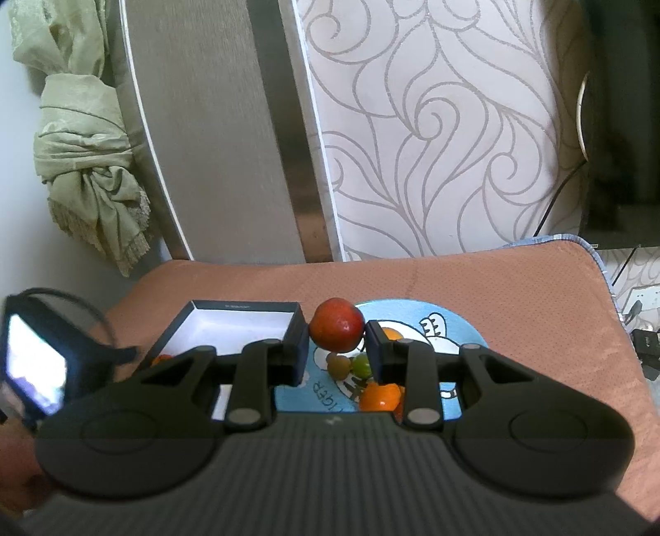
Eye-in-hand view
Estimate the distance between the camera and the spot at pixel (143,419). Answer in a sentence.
From the viewpoint of this photo, the spot at pixel (143,419) is 48 mm away.
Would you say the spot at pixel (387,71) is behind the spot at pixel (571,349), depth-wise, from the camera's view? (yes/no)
Yes.
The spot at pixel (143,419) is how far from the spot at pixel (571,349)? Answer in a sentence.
The actual distance between the spot at pixel (571,349) and the spot at pixel (143,419) is close to 375 mm.
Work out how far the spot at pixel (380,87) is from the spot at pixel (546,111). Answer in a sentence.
The straight-line distance between the spot at pixel (380,87) and the spot at pixel (546,111) is 296 mm.
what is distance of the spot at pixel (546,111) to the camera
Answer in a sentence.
Along the camera's viewing axis, the spot at pixel (546,111) is 391 mm out.
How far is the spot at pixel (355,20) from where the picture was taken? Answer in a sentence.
The depth at the spot at pixel (355,20) is 388 mm.
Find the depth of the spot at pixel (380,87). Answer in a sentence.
Measured from the camera, the spot at pixel (380,87) is 444 mm away.
